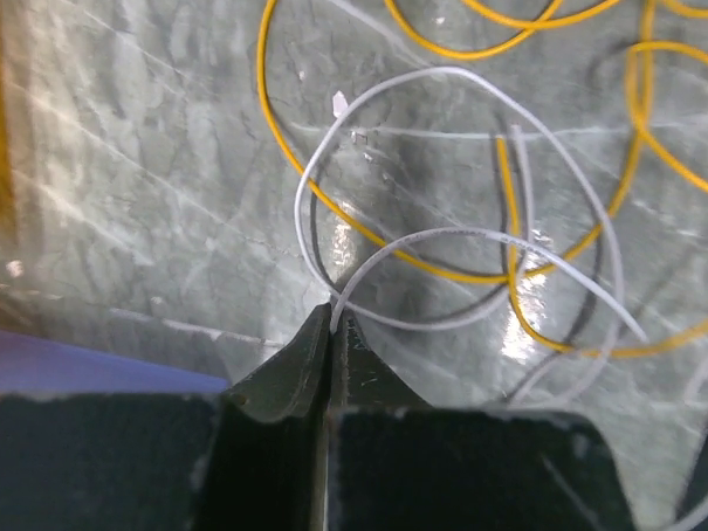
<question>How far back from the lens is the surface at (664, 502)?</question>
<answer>Depth: 15.5 centimetres.</answer>
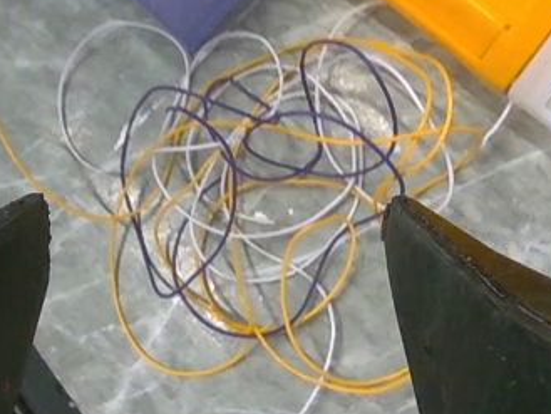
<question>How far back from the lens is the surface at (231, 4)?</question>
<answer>Depth: 34.2 centimetres.</answer>
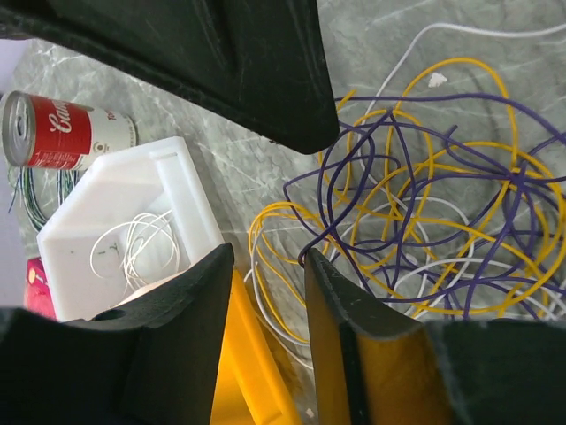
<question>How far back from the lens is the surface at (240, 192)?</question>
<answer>Depth: 28.9 centimetres.</answer>
